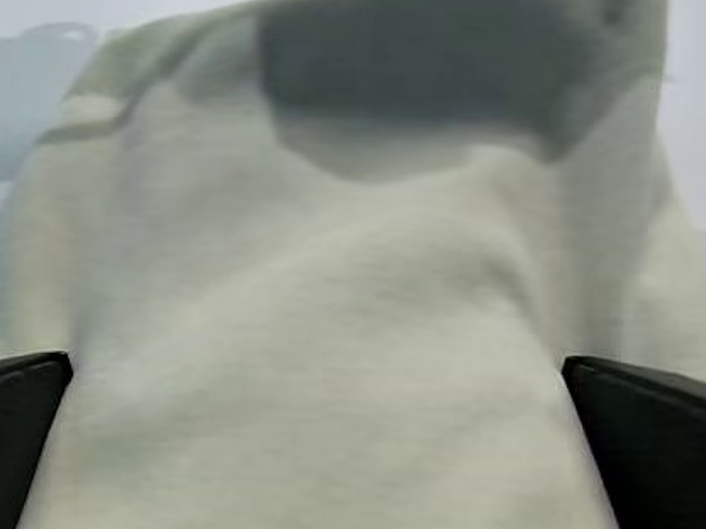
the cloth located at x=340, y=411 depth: 72 millimetres.
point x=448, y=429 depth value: 73 millimetres.
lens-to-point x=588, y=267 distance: 99 millimetres.
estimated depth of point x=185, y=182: 107 millimetres.
